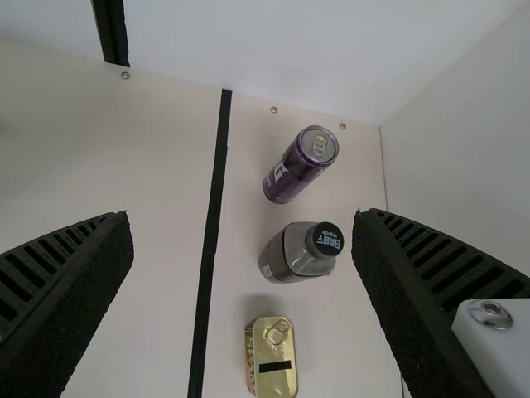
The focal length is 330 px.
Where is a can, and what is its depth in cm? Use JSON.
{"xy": [313, 151], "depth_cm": 40.2}
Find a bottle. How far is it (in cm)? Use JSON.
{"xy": [301, 253], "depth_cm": 36.7}
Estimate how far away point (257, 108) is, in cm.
58.5
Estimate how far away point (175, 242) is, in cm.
46.1
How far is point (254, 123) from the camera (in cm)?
57.1
